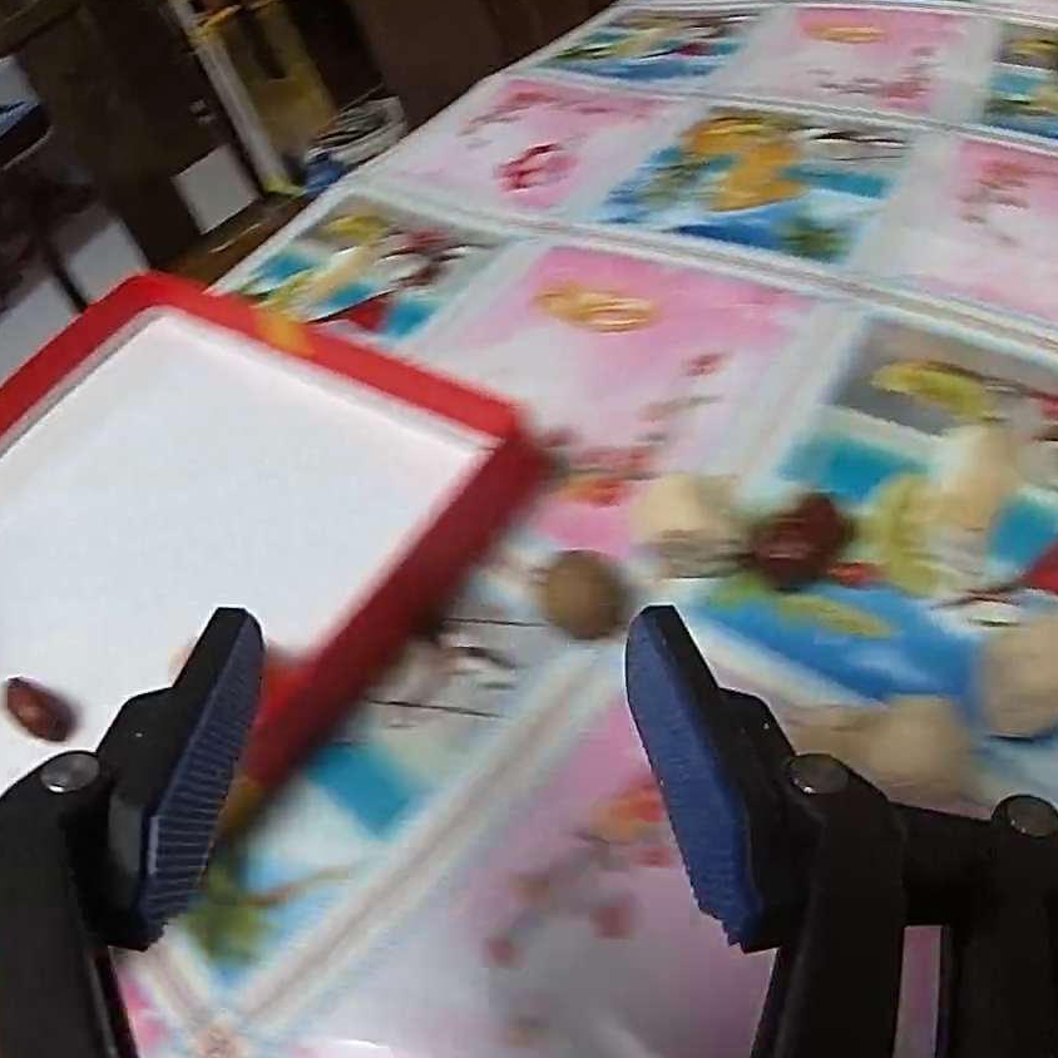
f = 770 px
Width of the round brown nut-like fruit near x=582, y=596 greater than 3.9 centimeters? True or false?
False
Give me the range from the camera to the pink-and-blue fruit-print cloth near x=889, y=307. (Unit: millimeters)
Around 229 millimeters
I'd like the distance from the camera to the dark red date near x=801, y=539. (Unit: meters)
Around 0.170 meters
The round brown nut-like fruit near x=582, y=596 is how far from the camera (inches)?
Around 7.1 inches
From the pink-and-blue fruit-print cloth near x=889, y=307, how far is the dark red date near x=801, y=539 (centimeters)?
Around 11.2 centimeters
